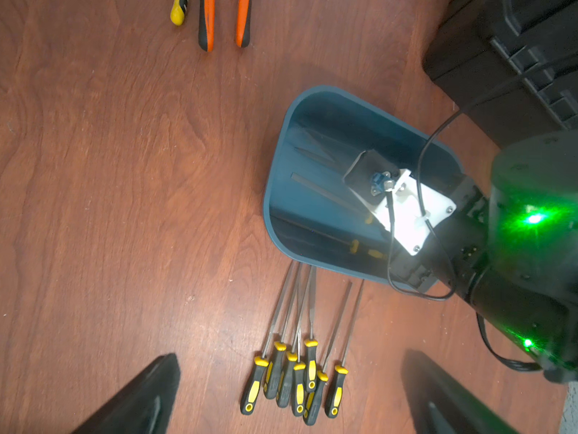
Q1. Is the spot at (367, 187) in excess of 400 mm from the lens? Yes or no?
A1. No

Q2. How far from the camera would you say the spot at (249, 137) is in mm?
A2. 287 mm

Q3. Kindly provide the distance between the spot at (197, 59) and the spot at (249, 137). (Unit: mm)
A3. 92 mm

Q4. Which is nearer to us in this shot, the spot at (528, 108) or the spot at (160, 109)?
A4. The spot at (160, 109)

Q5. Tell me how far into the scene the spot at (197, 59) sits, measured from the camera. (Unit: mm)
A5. 268 mm

